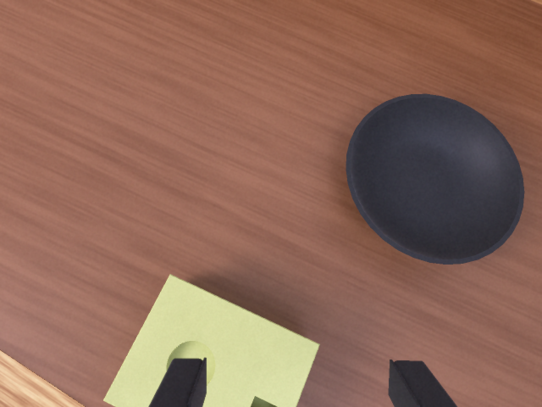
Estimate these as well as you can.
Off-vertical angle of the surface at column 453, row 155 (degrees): 64°
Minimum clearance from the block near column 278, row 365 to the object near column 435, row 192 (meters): 0.07 m
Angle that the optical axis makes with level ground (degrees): 72°
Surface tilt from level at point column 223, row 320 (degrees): 0°
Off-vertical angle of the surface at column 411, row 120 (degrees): 44°
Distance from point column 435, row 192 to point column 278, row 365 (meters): 0.16 m
